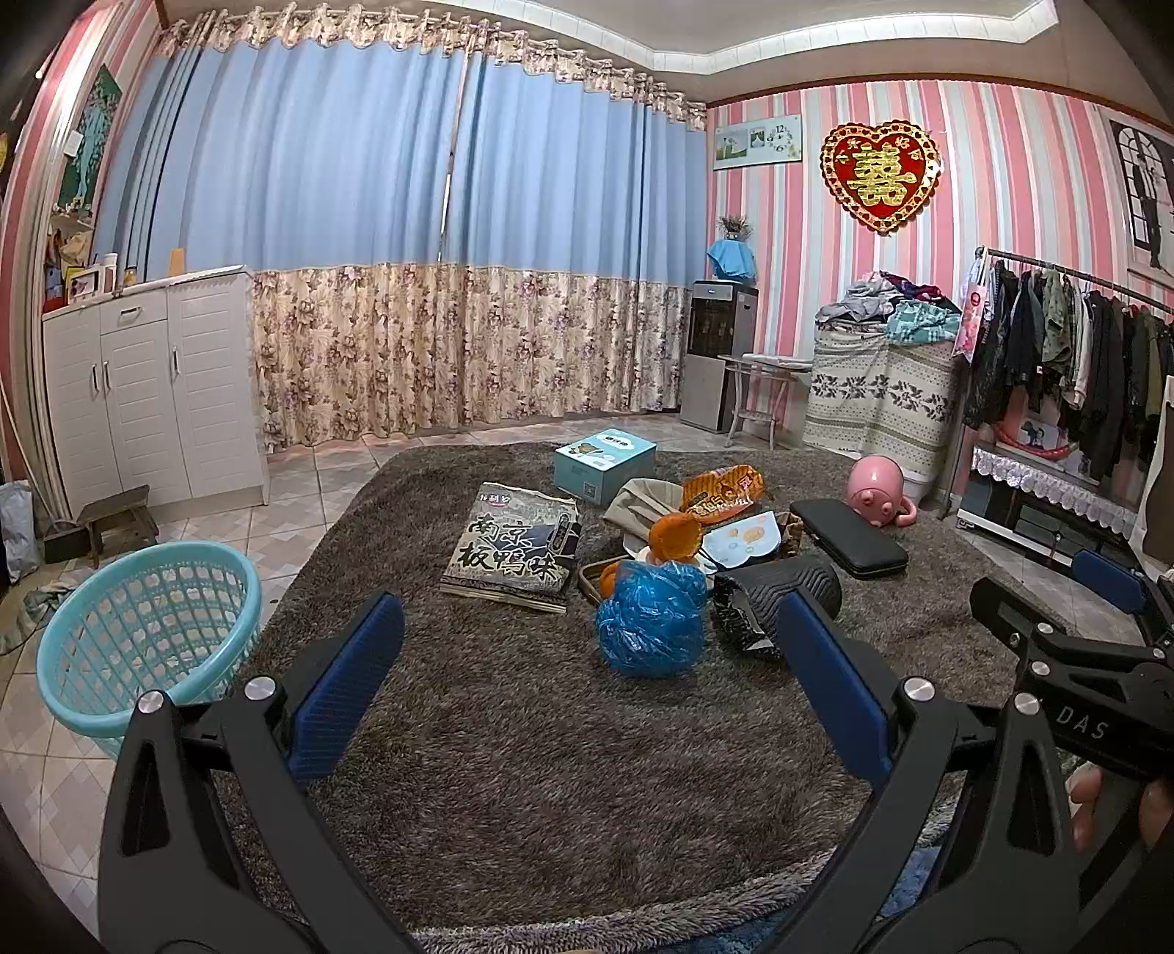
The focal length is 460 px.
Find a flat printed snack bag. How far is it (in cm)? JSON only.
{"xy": [513, 547], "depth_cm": 35.3}
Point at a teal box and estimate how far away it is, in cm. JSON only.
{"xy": [604, 457], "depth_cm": 50.7}
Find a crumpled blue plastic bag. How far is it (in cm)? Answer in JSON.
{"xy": [652, 616], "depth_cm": 25.5}
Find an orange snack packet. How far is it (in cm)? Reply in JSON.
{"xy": [720, 491], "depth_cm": 51.4}
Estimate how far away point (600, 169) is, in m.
2.451
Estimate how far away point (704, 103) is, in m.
2.681
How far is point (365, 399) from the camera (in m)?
2.175
